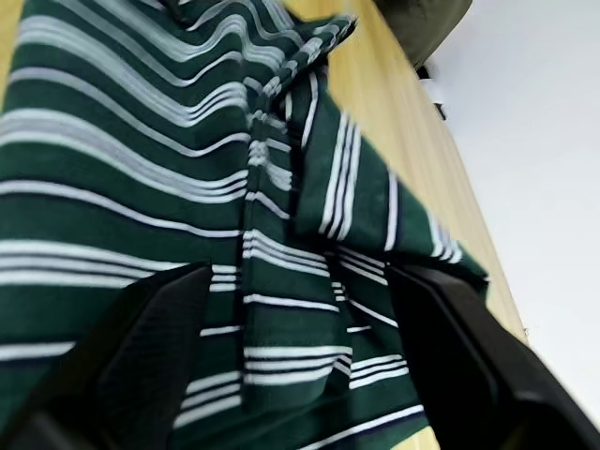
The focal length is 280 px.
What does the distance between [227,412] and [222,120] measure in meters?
0.136

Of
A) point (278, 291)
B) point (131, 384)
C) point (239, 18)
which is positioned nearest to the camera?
point (131, 384)

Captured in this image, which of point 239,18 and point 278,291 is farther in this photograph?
point 239,18

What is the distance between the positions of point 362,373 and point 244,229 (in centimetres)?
10.1

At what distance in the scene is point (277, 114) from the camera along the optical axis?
0.622 feet

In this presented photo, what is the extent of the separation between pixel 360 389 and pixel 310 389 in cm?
3.7

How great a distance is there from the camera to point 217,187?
13.9cm

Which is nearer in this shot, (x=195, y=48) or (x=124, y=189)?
(x=124, y=189)

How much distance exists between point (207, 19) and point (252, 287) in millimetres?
171

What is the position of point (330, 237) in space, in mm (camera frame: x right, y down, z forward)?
(16, -2, 154)

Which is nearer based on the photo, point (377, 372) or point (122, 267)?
point (122, 267)

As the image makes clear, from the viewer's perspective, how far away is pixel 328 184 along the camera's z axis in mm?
158

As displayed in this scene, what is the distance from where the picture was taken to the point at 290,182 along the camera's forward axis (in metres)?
0.171

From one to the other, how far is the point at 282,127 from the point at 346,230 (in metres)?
0.087

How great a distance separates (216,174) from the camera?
0.141 metres

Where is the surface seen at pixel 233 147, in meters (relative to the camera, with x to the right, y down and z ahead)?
(-0.035, -0.049, 0.147)

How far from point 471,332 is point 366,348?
11.7cm

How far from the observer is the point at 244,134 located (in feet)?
0.496

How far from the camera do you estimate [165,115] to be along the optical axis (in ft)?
0.455

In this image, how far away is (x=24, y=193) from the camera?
0.285 ft

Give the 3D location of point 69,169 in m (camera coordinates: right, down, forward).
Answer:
(-0.080, -0.025, 0.098)

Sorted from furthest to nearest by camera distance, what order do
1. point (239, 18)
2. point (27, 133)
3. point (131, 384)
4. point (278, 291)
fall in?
1. point (239, 18)
2. point (278, 291)
3. point (27, 133)
4. point (131, 384)

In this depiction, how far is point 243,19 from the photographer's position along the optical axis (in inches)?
7.37
